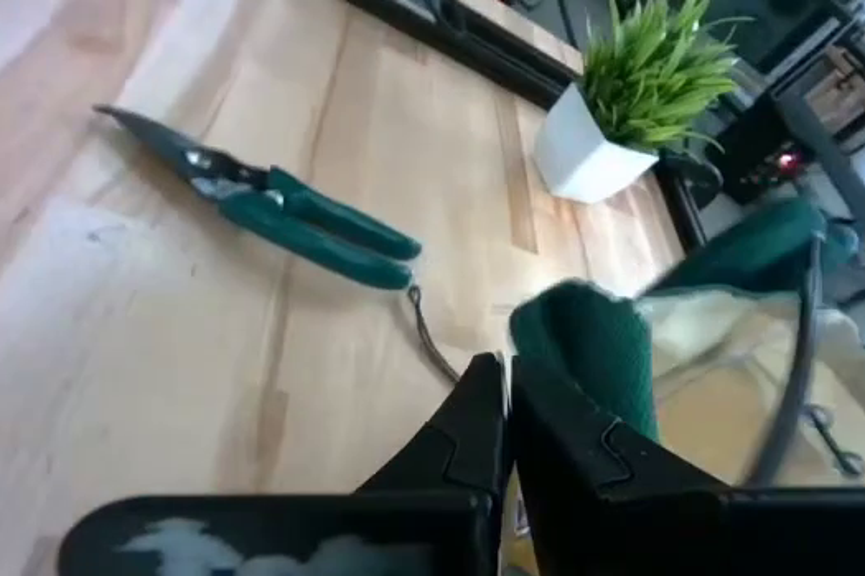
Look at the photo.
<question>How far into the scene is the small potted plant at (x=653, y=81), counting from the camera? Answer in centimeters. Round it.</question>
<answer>36 cm.</answer>
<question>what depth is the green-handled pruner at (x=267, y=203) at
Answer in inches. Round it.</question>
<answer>10 in.</answer>
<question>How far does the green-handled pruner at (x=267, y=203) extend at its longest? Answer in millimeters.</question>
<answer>149 mm.</answer>
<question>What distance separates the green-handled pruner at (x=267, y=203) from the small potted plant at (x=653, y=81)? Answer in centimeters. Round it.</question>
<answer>26 cm.</answer>
